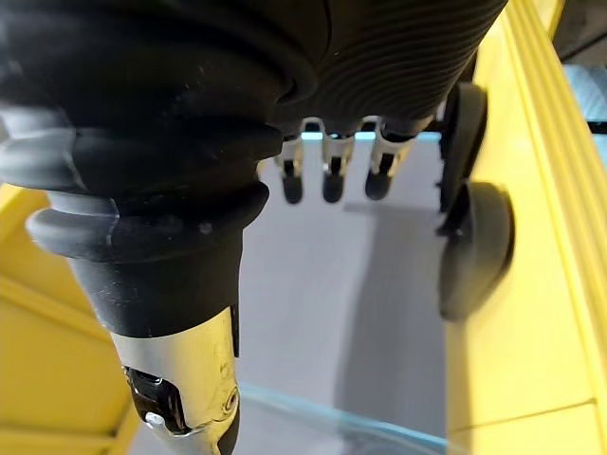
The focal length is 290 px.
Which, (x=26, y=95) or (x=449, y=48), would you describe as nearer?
(x=26, y=95)

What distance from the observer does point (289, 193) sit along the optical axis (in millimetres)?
175

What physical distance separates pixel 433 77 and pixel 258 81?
0.173ft

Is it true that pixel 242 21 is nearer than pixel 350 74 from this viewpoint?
Yes

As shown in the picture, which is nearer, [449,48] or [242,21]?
[242,21]

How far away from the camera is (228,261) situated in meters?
0.069

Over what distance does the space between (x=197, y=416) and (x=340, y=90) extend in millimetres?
101

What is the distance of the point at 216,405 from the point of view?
85mm

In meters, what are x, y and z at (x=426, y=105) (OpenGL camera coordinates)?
(0.041, 0.042, -0.092)

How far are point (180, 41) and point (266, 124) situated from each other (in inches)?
1.24

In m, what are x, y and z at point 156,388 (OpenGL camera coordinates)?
(-0.038, -0.040, -0.076)

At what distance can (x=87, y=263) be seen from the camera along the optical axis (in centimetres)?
5.5

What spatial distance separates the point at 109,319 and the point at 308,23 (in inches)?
2.80

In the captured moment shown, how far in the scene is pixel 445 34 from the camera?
0.061 m

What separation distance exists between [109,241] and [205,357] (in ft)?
0.131

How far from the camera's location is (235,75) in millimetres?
51

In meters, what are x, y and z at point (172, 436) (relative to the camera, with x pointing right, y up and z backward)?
(-0.038, -0.060, -0.086)

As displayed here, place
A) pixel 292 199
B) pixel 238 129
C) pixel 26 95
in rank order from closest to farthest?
pixel 26 95
pixel 238 129
pixel 292 199

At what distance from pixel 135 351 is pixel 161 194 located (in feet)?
0.136

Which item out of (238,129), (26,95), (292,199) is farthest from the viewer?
(292,199)

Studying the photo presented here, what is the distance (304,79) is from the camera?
0.061m

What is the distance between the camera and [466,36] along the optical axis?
6.7cm

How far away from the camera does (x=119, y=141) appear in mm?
47
